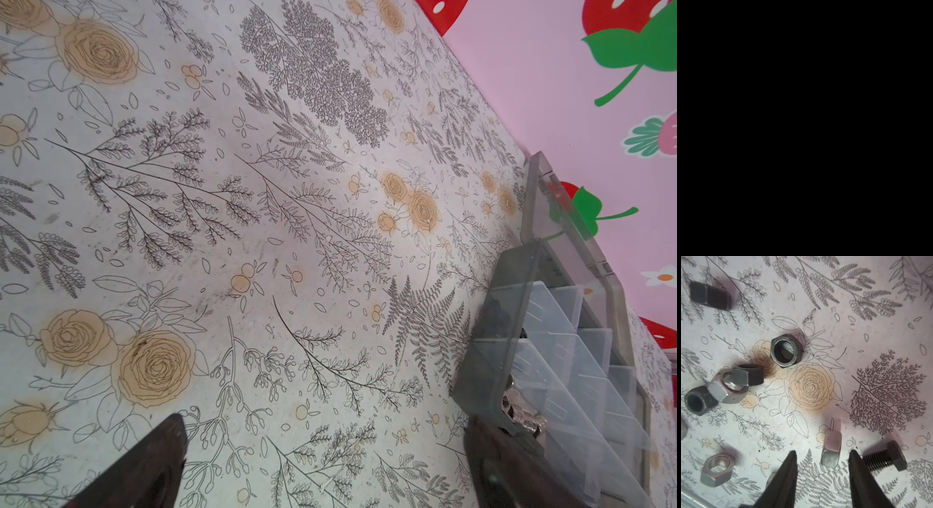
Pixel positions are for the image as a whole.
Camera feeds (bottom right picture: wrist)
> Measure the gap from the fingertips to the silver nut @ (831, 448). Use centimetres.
Something like 1.0 centimetres.
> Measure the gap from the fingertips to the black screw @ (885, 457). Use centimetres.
Something like 5.2 centimetres.
